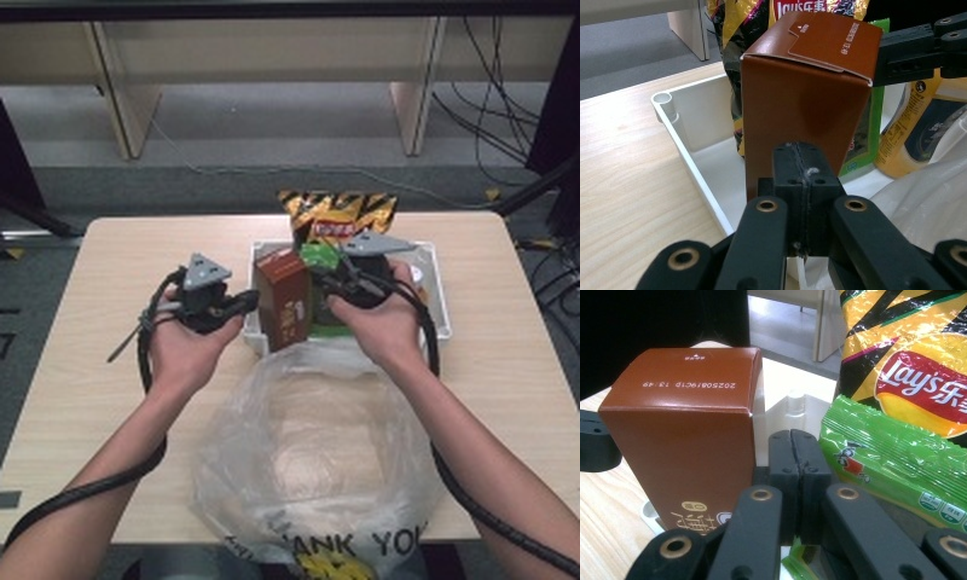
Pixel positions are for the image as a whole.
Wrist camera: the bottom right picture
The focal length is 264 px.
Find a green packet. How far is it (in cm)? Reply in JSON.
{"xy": [910, 466], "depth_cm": 13.2}
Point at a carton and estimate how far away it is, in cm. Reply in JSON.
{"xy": [685, 448], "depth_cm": 9.7}
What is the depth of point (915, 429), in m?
0.137
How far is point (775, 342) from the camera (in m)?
2.004
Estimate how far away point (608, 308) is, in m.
0.956
